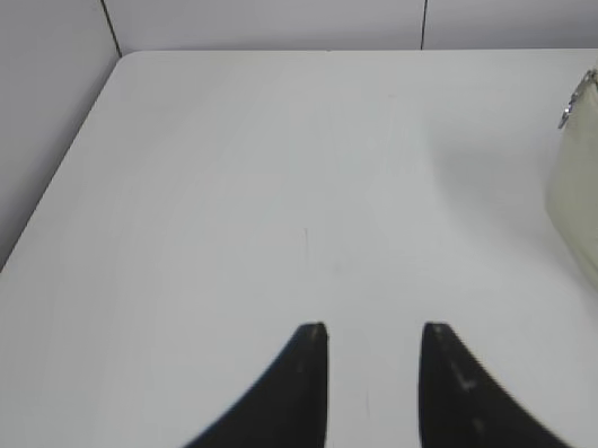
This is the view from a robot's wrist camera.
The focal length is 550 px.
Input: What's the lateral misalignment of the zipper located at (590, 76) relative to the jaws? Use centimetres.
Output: right 16.3 centimetres
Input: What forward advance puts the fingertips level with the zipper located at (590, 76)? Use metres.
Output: 0.315 metres
